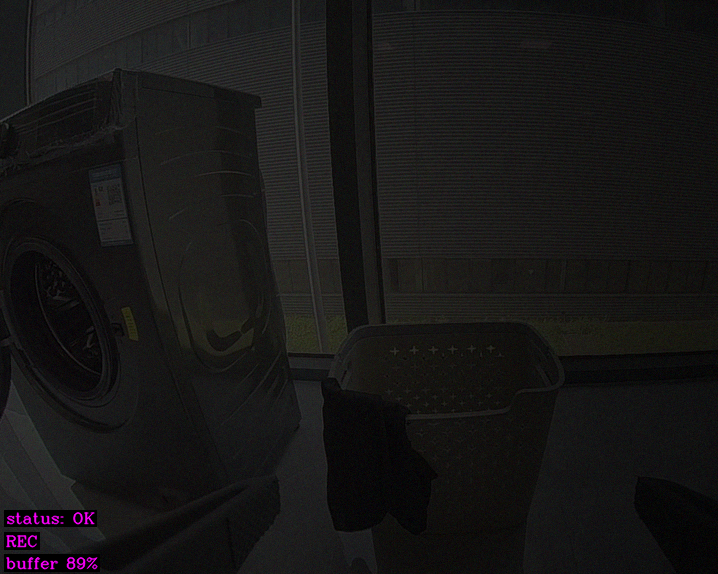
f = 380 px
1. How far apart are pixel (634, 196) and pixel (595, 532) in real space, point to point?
~0.870 m
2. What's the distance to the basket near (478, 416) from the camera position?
~0.527 m
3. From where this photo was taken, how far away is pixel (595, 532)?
~0.559 m
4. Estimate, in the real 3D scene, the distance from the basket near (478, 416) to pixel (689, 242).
~0.933 m
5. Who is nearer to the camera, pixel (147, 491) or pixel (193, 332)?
Pixel (193, 332)
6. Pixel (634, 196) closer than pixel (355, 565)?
No
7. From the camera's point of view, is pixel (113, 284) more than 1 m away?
No
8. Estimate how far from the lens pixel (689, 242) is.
~0.859 m
